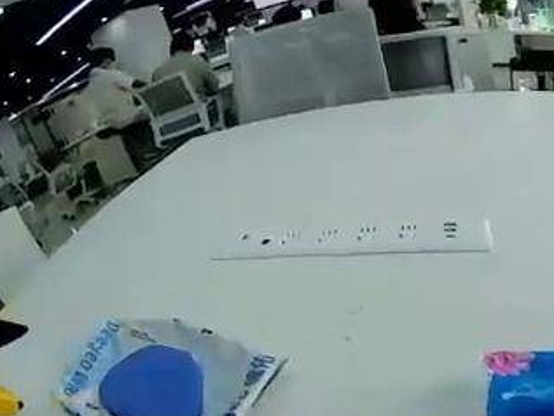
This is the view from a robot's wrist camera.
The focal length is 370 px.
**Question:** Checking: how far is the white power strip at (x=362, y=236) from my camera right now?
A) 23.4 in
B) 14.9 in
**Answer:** B) 14.9 in

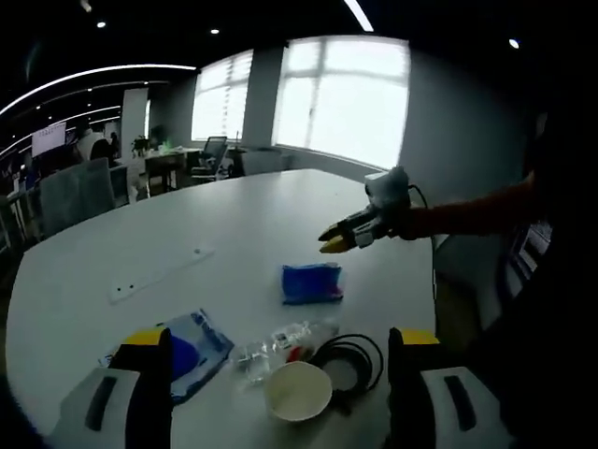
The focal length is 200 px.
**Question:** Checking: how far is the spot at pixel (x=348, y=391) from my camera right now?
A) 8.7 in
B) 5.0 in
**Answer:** A) 8.7 in

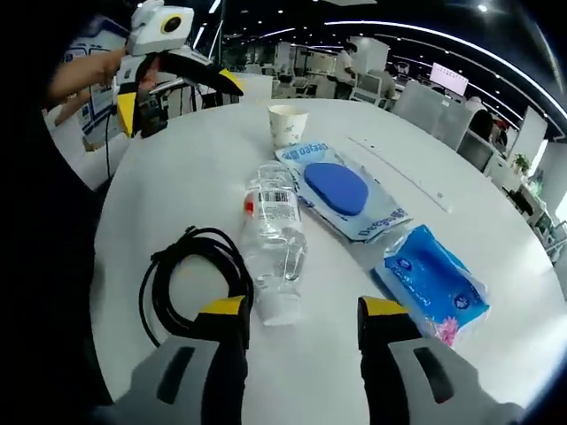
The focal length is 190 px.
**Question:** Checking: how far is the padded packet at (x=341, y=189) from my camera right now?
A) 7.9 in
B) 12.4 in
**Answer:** B) 12.4 in

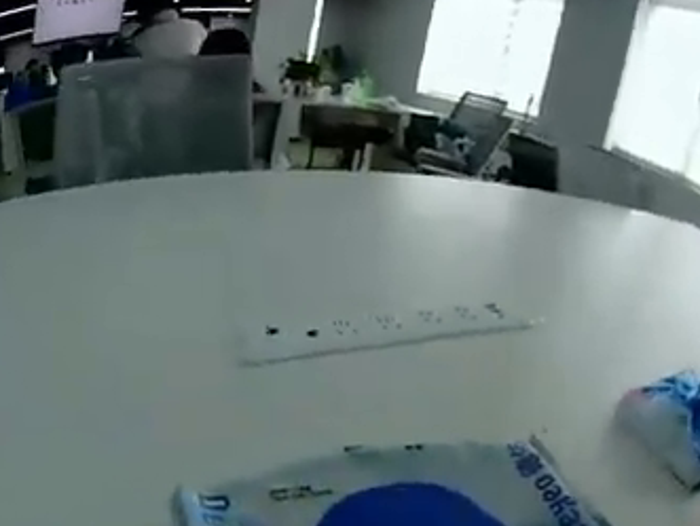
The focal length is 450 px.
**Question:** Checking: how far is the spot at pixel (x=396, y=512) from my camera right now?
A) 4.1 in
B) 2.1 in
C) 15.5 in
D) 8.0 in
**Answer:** D) 8.0 in

